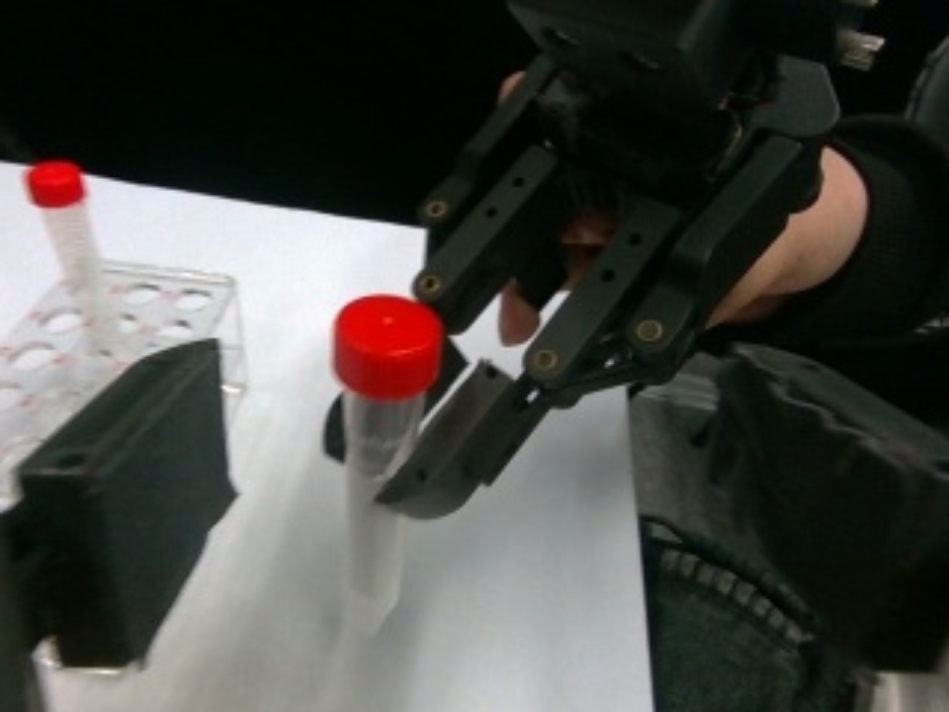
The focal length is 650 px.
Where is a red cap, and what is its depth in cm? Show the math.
Position in the image: (389, 333)
Opposite edges: (337, 343), (440, 352)
Apparent size = √((440 − 337)² + (352 − 343)²) = 103 px
True size ≈ 2.0 cm
Distance from the camera = focal length × true size / apparent size = 650 × 2.0 / 103 = 12.6 cm
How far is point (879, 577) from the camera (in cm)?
6.6
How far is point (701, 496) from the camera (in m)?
1.146
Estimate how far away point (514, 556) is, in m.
0.283
